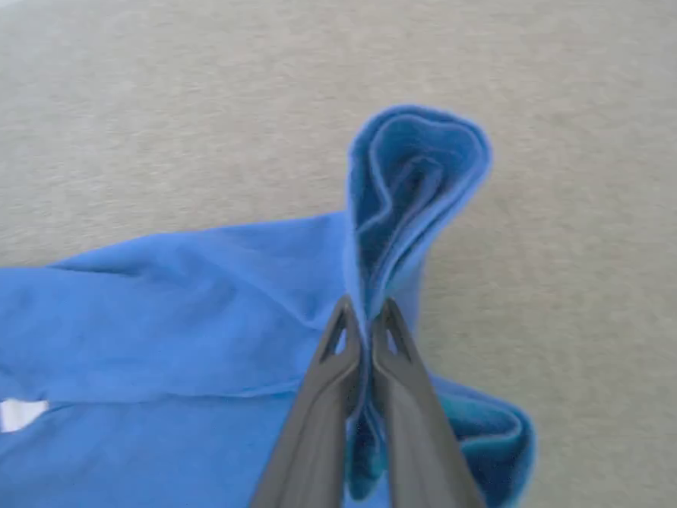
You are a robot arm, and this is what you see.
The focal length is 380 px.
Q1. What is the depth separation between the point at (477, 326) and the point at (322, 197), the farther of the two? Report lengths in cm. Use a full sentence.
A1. Relative to the point at (477, 326), the point at (322, 197) is further back by 3.2 centimetres.

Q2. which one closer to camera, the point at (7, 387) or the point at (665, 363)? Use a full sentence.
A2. Between the point at (665, 363) and the point at (7, 387), the nearer to the camera turns out to be the point at (665, 363).

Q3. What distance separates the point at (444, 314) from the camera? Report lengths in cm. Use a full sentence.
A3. In camera coordinates, the point at (444, 314) has a depth of 16.9 centimetres.

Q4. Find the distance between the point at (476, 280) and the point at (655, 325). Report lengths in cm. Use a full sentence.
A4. The actual distance between the point at (476, 280) and the point at (655, 325) is close to 8.3 centimetres.

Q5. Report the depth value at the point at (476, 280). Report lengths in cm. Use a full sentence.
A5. The distance between the camera and the point at (476, 280) comes out to 17.3 centimetres.

